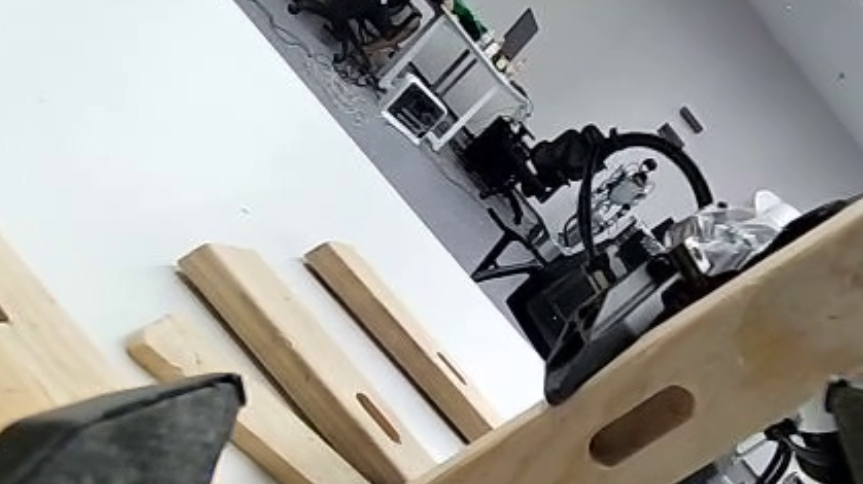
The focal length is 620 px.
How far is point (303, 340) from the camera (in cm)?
30.2
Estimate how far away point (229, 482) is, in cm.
23.5
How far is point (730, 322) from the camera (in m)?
0.162
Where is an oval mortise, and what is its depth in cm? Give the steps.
Pixel: (668, 408)
Endpoints: (593, 458), (691, 394)
Span in pixels = sqrt((691 - 593)^2 + (458 - 394)^2) = 117 px
Physical span: about 3.3 cm
Depth = focal length * physical span / span in pixels = 620 * 3.3 / 117 = 17.5 cm
